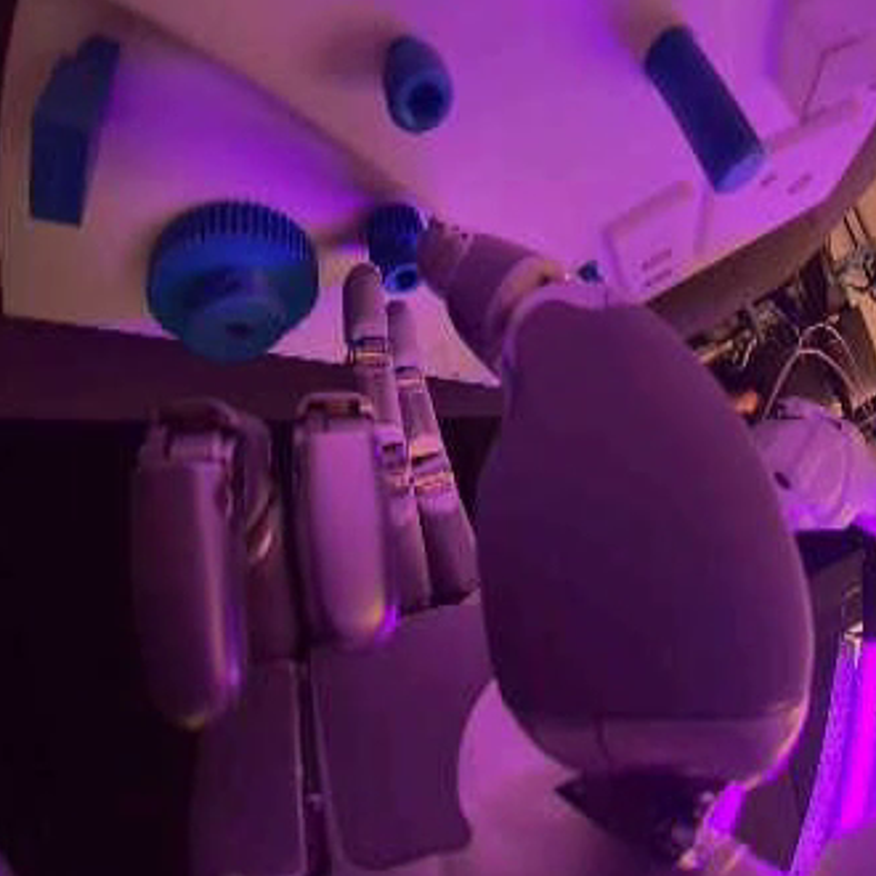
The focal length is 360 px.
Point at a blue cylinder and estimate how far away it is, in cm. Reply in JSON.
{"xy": [702, 104], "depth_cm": 6.9}
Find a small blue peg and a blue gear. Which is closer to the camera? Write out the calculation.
Small blue peg: pixel (418, 86), depth ≈ 5.9 cm
Blue gear: pixel (234, 272), depth ≈ 8.9 cm
Compare the depths: 5.9 < 8.9
Answer: small blue peg
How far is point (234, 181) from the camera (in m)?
0.076
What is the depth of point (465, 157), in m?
0.099
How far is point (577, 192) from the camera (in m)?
0.139
